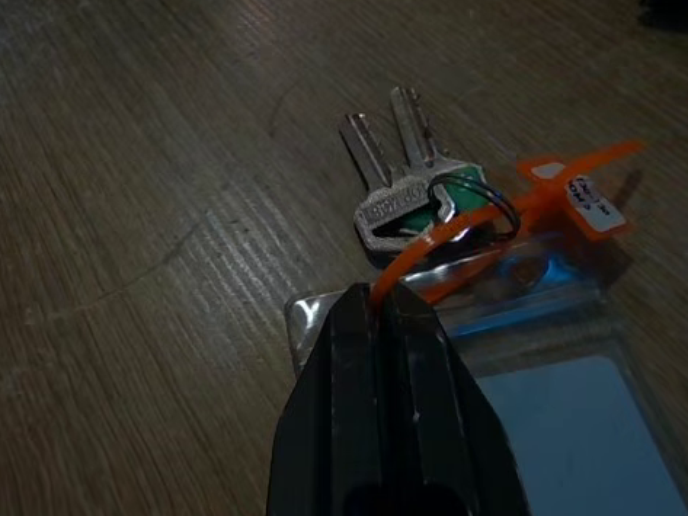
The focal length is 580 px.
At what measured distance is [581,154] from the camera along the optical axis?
0.485ft

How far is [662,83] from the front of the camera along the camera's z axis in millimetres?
162

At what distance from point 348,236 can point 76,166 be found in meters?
0.073

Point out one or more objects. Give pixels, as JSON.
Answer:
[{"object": "clear card pouch", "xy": [562, 449]}, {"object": "orange strap", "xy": [437, 231]}]

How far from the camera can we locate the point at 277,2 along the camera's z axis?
7.24 inches

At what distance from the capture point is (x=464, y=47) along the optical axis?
17.1 cm

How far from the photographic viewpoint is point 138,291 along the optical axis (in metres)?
0.127

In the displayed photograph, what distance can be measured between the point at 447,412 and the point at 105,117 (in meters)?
0.128

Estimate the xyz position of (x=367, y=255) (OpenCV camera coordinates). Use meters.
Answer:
(0.005, -0.001, 0.135)

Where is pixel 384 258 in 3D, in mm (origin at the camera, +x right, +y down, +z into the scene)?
(9, 0, 135)

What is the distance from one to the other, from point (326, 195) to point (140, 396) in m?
0.063

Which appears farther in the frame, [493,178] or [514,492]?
[493,178]

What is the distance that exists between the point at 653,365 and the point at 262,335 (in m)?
0.081

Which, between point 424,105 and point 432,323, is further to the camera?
point 424,105

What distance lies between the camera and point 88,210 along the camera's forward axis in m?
0.139

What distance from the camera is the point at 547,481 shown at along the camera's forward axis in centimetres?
10.8

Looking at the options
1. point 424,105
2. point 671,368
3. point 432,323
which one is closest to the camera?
point 432,323

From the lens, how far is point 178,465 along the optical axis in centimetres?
10.8
